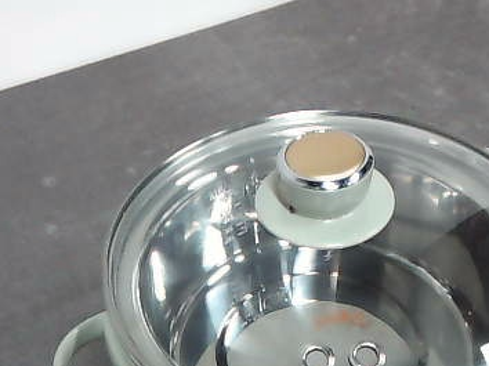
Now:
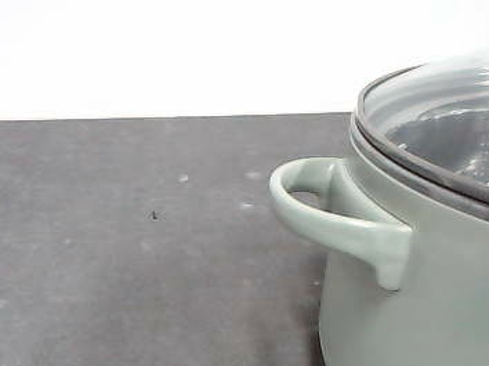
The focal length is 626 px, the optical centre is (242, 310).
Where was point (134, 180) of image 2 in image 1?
out of view
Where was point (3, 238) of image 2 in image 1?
out of view
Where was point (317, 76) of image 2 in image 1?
[80, 26]
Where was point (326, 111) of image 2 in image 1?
[102, 55]
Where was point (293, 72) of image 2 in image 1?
[55, 28]
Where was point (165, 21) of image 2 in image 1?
out of view
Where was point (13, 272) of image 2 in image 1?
out of view
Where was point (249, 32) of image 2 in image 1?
out of view
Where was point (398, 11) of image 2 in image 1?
out of view
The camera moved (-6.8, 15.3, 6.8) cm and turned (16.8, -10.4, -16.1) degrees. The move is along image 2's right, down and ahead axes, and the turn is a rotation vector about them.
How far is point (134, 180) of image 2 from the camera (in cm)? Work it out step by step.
Match in image 1: out of view, so can't triangulate
Depth by eye ≈ 56.8 cm
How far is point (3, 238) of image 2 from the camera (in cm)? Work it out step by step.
Match in image 1: out of view, so can't triangulate
Depth by eye ≈ 46.8 cm
